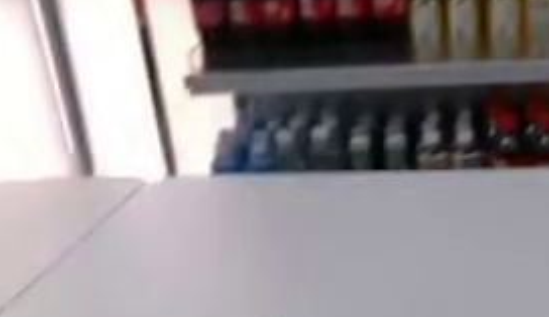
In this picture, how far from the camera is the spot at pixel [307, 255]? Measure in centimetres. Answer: 47.9 cm.
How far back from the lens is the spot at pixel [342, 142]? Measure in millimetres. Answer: 1394 mm.
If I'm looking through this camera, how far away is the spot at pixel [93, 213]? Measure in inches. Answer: 23.7 in.
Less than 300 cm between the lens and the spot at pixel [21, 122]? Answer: Yes.
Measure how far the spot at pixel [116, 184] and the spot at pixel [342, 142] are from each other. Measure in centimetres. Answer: 79.3 cm.
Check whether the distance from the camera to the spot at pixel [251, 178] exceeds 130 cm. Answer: No.
